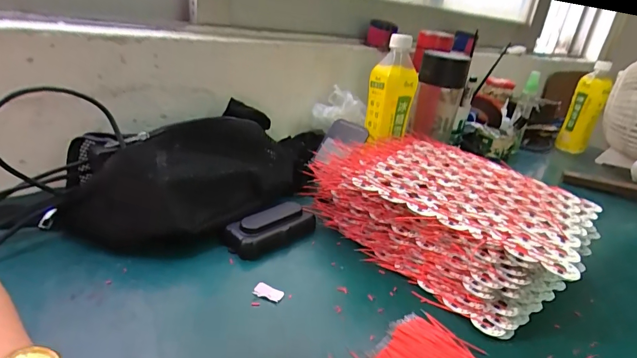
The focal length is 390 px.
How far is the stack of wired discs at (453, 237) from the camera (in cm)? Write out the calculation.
Endpoints: (312, 162), (577, 280)
Physical size ~ 35.6 cm
Apparent size = sqrt((577 - 312)**2 + (280 - 162)**2) = 290 px
Depth = focal length * physical size / apparent size = 390 * 35.6 / 290 = 47.9 cm
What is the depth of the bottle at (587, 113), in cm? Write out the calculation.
Endpoints: (604, 61), (569, 153)
Physical size ~ 22.5 cm
Apparent size = sqrt((604 - 569)**2 + (153 - 61)**2) = 98 px
Depth = focal length * physical size / apparent size = 390 * 22.5 / 98 = 89.5 cm
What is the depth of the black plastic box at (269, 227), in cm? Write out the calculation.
Endpoints: (230, 251), (313, 213)
Physical size ~ 10.2 cm
Apparent size = sqrt((313 - 230)**2 + (251 - 213)**2) = 91 px
Depth = focal length * physical size / apparent size = 390 * 10.2 / 91 = 43.7 cm
